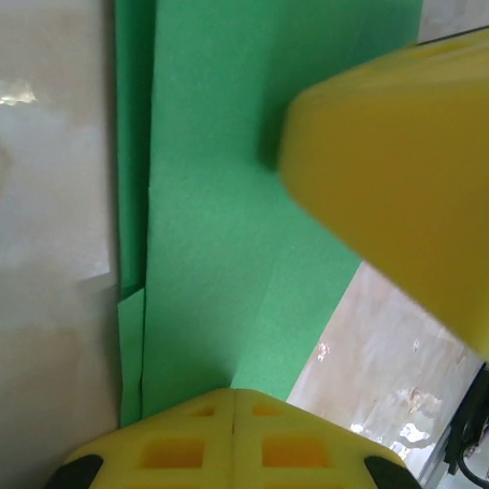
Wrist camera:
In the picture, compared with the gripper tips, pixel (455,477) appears lower.
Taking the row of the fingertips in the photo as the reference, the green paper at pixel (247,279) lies above it.
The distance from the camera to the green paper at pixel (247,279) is 3 inches.
